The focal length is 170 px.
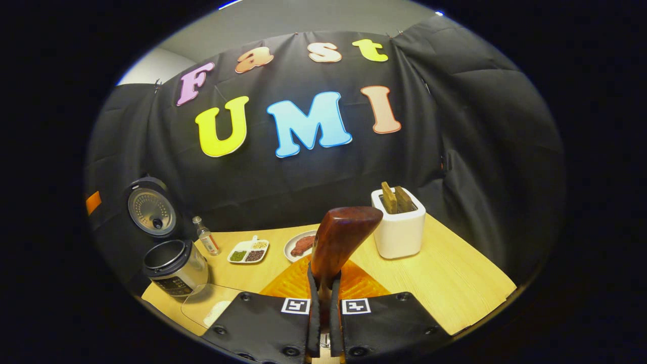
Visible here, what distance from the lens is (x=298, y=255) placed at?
0.486 meters

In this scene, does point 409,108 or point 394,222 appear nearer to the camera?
point 394,222

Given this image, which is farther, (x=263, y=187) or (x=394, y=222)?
(x=263, y=187)

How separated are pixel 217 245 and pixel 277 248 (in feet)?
0.925

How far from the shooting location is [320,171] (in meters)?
0.776

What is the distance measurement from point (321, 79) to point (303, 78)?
99mm

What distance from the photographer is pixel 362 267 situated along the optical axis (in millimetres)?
390

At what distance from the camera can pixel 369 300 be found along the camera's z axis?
6.3 cm

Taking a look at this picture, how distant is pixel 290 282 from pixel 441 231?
539 mm

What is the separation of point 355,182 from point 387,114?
0.449 m

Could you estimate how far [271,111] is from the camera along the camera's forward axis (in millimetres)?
694

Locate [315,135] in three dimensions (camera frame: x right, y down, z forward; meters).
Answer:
(-0.048, -0.266, 0.737)

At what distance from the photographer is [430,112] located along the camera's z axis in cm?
72.4

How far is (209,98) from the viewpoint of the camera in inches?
25.02

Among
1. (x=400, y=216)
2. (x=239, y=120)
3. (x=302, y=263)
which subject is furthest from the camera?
(x=239, y=120)

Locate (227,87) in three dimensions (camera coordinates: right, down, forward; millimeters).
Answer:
(-564, -634, 644)

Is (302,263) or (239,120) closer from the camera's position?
(302,263)

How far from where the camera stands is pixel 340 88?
70.5cm

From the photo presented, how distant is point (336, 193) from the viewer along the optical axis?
0.805 m

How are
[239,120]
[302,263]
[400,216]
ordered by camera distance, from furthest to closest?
[239,120] → [400,216] → [302,263]

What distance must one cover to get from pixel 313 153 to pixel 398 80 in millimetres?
736

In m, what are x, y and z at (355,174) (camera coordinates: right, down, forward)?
(0.146, -0.057, 0.791)

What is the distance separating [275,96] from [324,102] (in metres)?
0.254
